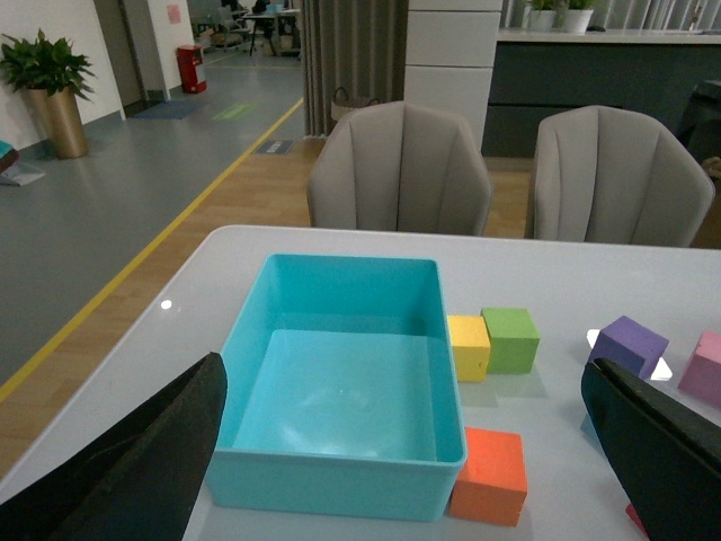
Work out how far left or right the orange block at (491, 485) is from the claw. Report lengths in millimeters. Close to 104 mm right.
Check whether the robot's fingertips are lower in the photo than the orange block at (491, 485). No.
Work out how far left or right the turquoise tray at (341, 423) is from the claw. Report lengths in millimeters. Close to 29 mm left.
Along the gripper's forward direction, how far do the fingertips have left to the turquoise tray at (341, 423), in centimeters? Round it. Close to 28 cm.
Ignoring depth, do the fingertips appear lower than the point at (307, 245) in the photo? Yes.
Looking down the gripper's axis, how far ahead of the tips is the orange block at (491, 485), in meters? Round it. About 0.17 m.
